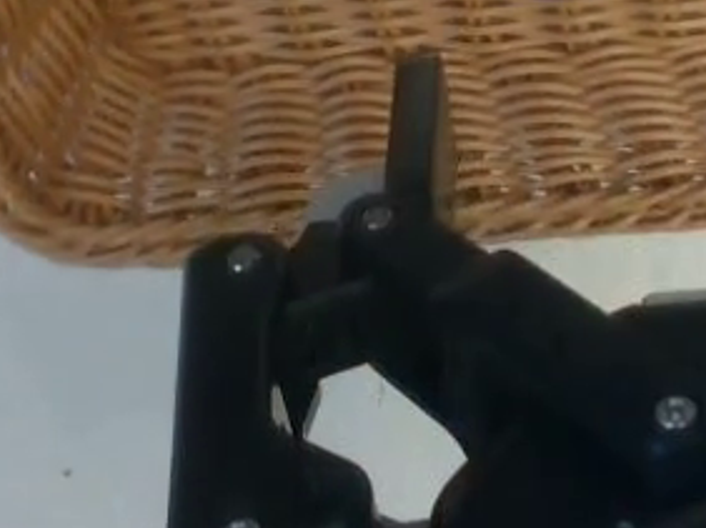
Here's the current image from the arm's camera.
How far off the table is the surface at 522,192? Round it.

2 inches

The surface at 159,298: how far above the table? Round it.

0 inches

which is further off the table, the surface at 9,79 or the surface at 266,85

The surface at 9,79

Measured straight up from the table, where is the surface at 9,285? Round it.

0 inches

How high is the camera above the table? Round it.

15 inches

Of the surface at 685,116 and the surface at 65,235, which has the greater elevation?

The surface at 65,235

